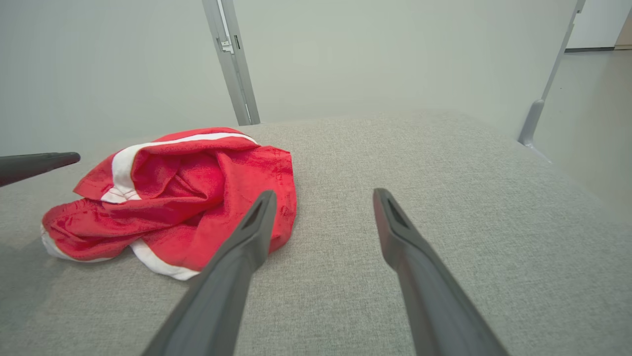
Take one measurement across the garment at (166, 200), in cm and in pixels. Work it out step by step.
Physical size ≈ 12.3 cm
Edges: (149, 142), (190, 277)
Apparent size = √((190 − 149)² + (277 − 142)²) = 141 px
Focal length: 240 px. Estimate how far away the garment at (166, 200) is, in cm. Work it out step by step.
Distance = focal length × physical size / apparent size = 240 × 12.3 / 141 = 20.9 cm
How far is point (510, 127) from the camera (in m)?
0.866
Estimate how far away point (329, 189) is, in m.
0.281
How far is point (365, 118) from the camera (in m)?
0.461
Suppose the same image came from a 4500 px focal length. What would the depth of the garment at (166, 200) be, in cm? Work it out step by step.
Distance = focal length × physical size / apparent size = 4500 × 12.3 / 141 = 392.6 cm
